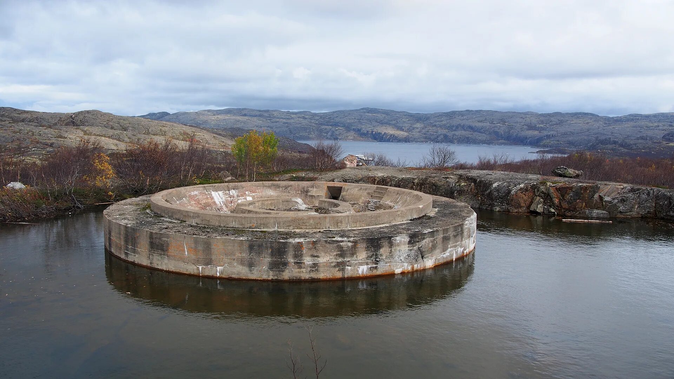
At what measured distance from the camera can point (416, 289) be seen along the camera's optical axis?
16.6 meters

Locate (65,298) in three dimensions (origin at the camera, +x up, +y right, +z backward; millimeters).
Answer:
(-3878, -9629, -14938)

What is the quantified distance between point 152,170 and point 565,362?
34.2 metres

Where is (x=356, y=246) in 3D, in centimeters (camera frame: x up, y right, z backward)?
(-227, 76, -1678)

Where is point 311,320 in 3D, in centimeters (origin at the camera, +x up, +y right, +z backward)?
(-430, -83, -1385)

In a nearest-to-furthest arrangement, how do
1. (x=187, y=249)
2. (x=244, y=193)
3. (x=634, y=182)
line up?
(x=187, y=249) → (x=244, y=193) → (x=634, y=182)

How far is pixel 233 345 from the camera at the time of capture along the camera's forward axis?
39.9 feet

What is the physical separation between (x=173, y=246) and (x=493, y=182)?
93.9ft

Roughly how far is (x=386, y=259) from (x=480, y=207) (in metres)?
22.2

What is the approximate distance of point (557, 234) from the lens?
27.0 metres

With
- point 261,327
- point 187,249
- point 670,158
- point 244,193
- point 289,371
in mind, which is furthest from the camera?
point 670,158

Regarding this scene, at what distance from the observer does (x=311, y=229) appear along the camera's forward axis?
1811 centimetres

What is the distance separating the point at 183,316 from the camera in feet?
45.7

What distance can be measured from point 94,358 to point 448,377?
371 inches

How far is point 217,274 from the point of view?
16.7 meters

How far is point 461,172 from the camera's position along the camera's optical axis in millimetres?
41281

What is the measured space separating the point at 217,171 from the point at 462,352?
42928 millimetres

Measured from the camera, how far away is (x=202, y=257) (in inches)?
659

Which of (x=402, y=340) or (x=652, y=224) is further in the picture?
(x=652, y=224)

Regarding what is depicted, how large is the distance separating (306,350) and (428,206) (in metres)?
12.6

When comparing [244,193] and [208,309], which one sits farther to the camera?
[244,193]

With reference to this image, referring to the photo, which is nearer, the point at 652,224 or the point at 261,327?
the point at 261,327

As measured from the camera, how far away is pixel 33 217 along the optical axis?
27.8 meters
